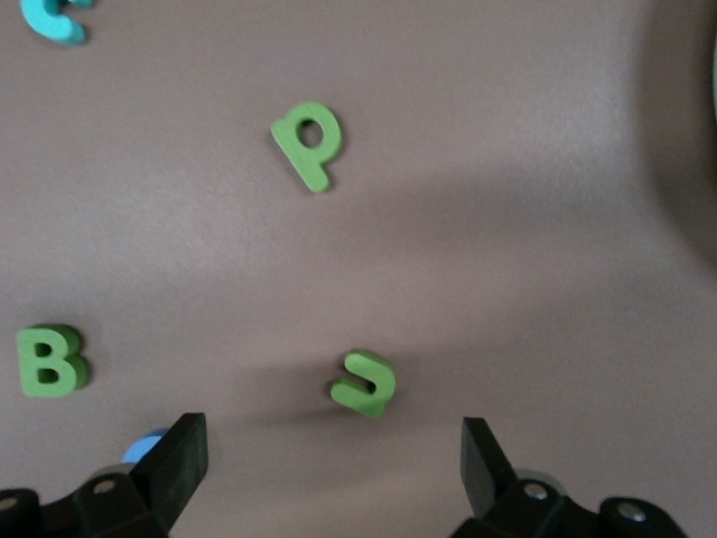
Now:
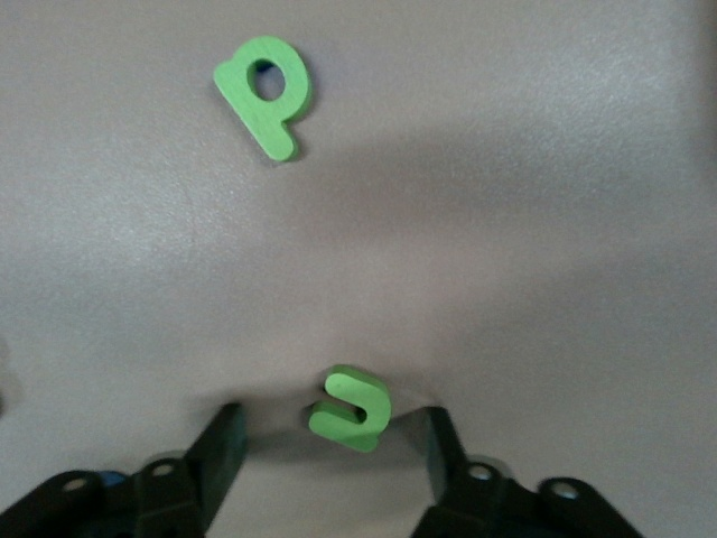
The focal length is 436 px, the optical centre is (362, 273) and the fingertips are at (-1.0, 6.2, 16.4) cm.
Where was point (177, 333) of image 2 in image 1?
[231, 320]
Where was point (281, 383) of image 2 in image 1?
[309, 361]
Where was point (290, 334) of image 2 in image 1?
[319, 323]
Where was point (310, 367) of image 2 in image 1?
[334, 349]
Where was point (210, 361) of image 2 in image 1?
[254, 343]
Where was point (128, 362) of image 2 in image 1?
[192, 342]
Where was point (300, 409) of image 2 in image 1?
[324, 382]
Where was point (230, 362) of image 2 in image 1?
[270, 344]
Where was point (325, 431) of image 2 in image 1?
[343, 399]
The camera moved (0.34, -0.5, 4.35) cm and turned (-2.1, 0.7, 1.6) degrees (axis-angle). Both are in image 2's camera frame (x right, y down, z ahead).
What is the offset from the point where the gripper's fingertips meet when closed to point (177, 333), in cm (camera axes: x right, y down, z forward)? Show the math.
Match in image 1: (231, 320)
Lens distortion: small
Corrected for the turn = (231, 320) rotated by (2.1, -0.7, -1.6) degrees = (227, 308)
Disparity in x = 227 − 177 = 50 px
Pixels from centre = 227 − 362 = -135 px
Depth = (focal length × move right − pixels from centre × move ahead) ÷ disparity = (436 × 0.34 − (-135) × 4.35) ÷ 50 = (148.24 − (-587.25)) ÷ 50 = 735.49 ÷ 50 = 14.7 cm
Right of the camera = (x − centre x) × depth ÷ focal length = (177 − 362) × 14.7 ÷ 436 = -6.2 cm
Down from the camera = (y − centre y) × depth ÷ focal length = (333 − 273) × 14.7 ÷ 436 = 2.0 cm
Offset = (right, down, depth) − fingertips = (-6.2, 2.0, 14.7) − (-1.0, 6.2, 16.4) = (-5.2, -4.2, -1.7) cm
Would closing now pinch that exact spot? no
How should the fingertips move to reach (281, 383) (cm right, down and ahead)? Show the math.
Match in image 1: (309, 361)
Lens distortion: small
Corrected for the turn = (309, 361) rotated by (2.1, -0.7, -1.6) degrees = (306, 346)
Disparity in y = 346 − 383 = -37 px
Pixels from centre = 346 − 273 = 73 px
Depth = (focal length × move down − pixels from centre × move ahead) ÷ disparity = (436 × (-0.5) − 73 × 4.35) ÷ (-37) = (-218 − 317.55) ÷ (-37) = -535.55 ÷ (-37) = 14.5 cm
Right of the camera = (x − centre x) × depth ÷ focal length = (281 − 362) × 14.5 ÷ 436 = -2.7 cm
Down from the camera = (y − centre y) × depth ÷ focal length = (383 − 273) × 14.5 ÷ 436 = 3.7 cm
Offset = (right, down, depth) − fingertips = (-2.7, 3.7, 14.5) − (-1.0, 6.2, 16.4) = (-1.7, -2.5, -1.9) cm
Would closing now pinch that exact spot? no
